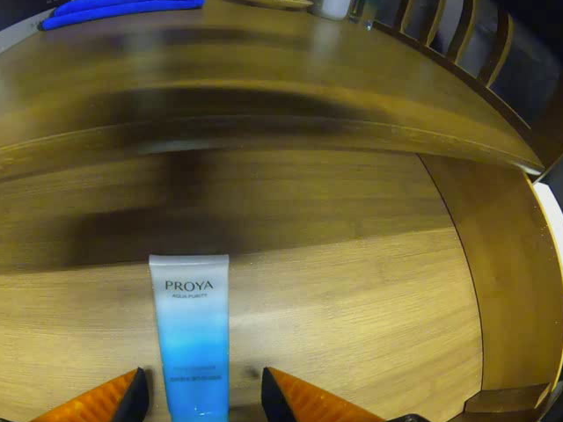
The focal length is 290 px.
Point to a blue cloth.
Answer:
[125,6]

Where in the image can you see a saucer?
(270, 2)

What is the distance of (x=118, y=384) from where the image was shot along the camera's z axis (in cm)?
9.8

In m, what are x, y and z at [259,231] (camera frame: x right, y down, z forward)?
(-0.015, 0.015, 0.188)

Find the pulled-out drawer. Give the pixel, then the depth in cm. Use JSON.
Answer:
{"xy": [353, 312], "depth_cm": 17.9}

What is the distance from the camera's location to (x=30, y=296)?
0.12m

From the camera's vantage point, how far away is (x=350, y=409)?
0.09m

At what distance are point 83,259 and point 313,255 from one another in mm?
150

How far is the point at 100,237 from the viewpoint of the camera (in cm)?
15.4

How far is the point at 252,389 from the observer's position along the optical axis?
0.452 ft

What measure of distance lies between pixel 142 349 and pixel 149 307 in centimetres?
2.9

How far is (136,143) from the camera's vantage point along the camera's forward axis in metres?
0.08

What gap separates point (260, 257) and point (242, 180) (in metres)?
0.07

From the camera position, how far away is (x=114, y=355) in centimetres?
12.1

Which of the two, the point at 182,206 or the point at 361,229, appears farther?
the point at 361,229

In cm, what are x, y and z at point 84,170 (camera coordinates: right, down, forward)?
(-14.0, -4.1, 17.4)

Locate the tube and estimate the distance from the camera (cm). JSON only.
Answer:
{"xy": [193, 347], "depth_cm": 11.3}

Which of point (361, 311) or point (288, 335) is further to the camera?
point (361, 311)

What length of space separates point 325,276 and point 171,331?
0.356 ft

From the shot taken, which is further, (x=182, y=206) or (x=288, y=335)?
(x=182, y=206)

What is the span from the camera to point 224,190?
196mm

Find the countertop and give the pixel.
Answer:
(194, 66)
